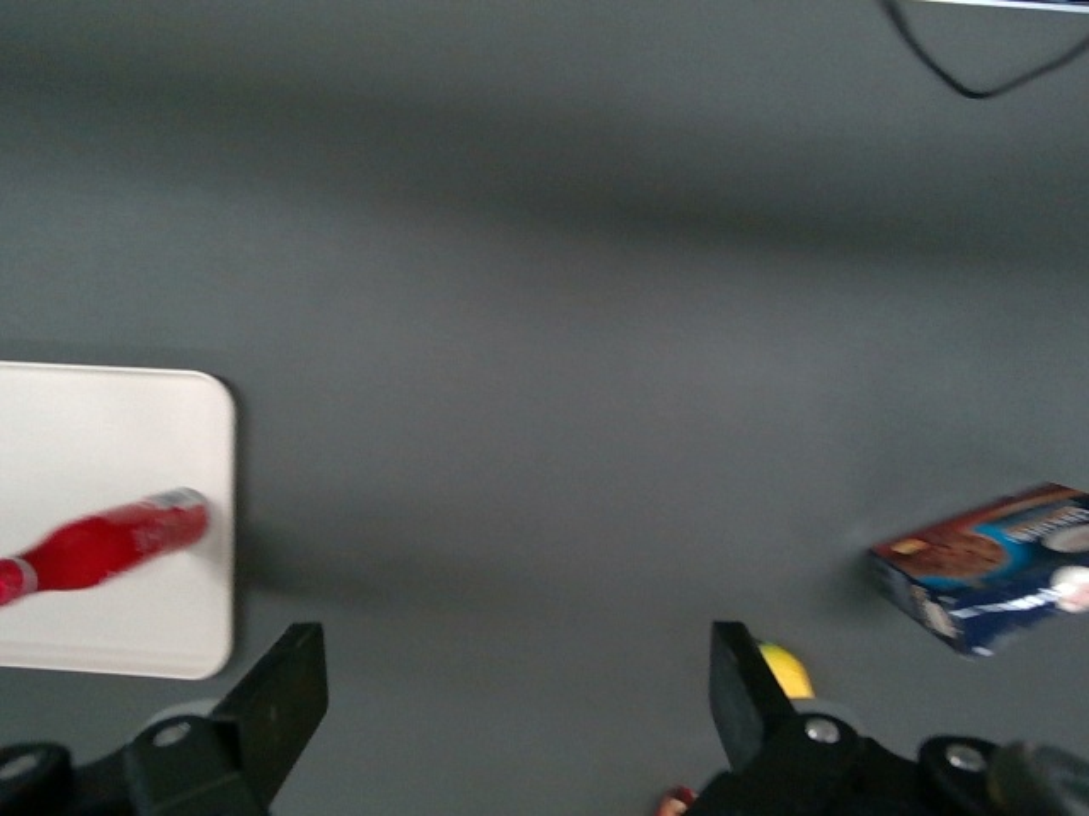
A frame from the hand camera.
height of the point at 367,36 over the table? 0.000 metres
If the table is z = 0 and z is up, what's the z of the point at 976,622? 0.123 metres
